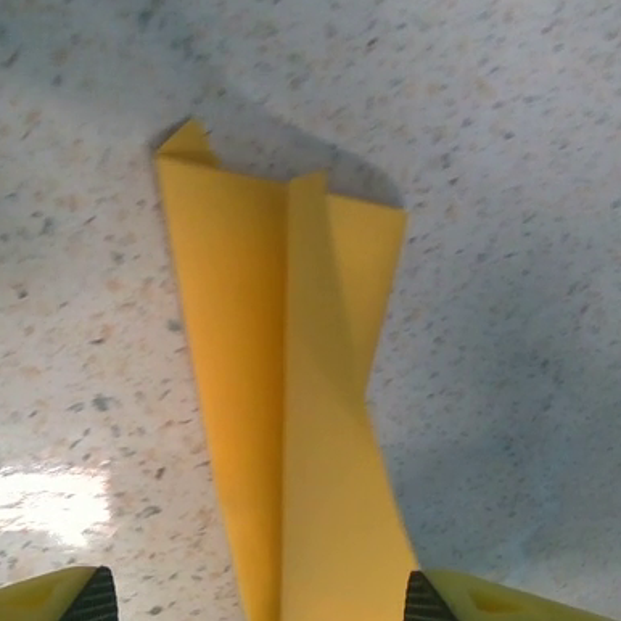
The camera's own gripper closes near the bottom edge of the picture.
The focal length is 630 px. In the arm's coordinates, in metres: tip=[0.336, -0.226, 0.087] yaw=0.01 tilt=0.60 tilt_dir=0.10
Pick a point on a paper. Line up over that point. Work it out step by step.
Paper: pixel (285, 266)
Where the gripper would land: (81, 402)
Error right in the picture ≈ 0.058 m
Error up in the picture ≈ 0.026 m
Picture right, in the arm's axes = (cos(yaw), sin(yaw)) = (cos(0.01), sin(0.01)) = (1.000, 0.010)
Picture up, in the arm's axes = (-sin(yaw), cos(yaw)) = (-0.010, 1.000)
Move = error right * picture right + error up * picture up = 0.058 * (1.000, 0.010) + 0.026 * (-0.010, 1.000) = (0.058, 0.027) m
Goal = tip + move = (0.336, -0.226) + (0.058, 0.027) = (0.394, -0.199) m
Distance to move = sqrt(0.058^2 + 0.027^2) = 0.064 m
Lined up before moving (within 0.02 m)? 0.064 >= 0.02, so no
